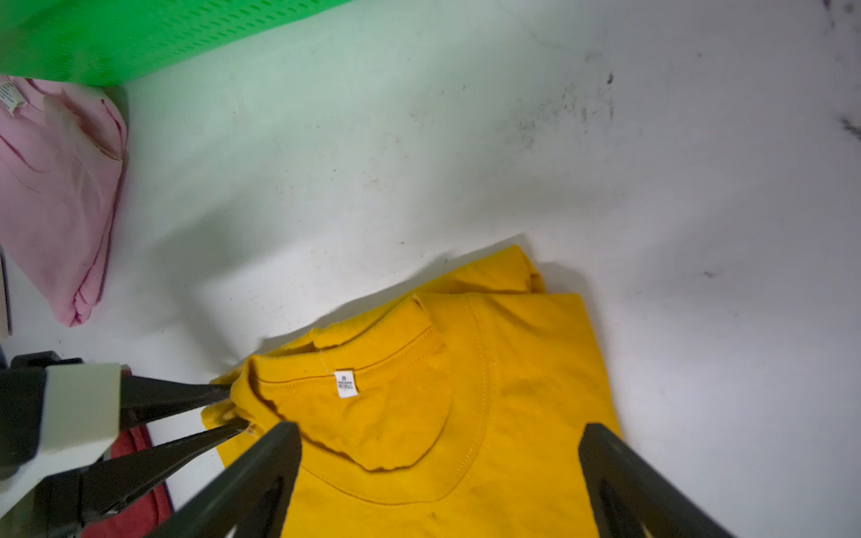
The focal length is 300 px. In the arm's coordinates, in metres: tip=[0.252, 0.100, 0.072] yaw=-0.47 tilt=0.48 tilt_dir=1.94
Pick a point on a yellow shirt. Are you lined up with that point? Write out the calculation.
Yellow shirt: at (512, 372)
Going straight down, the gripper lands at: (476, 358)
Error right in the picture ≈ 0.017 m
Error up in the picture ≈ -0.003 m
Picture right, in the arm's axes = (cos(yaw), sin(yaw)) = (cos(-0.47), sin(-0.47)) = (0.892, -0.453)
Picture up, in the arm's axes = (-sin(yaw), cos(yaw)) = (0.453, 0.892)
Move = error right × picture right + error up × picture up = 0.017 × (0.892, -0.453) + (-0.003) × (0.453, 0.892) = (0.014, -0.010) m
New position = tip + move = (0.252, 0.100) + (0.014, -0.010) = (0.266, 0.090) m
Distance to move = √(0.014² + (-0.010)²) = 0.017 m
Lined up (within 0.02 m)? 0.017 < 0.02, so yes
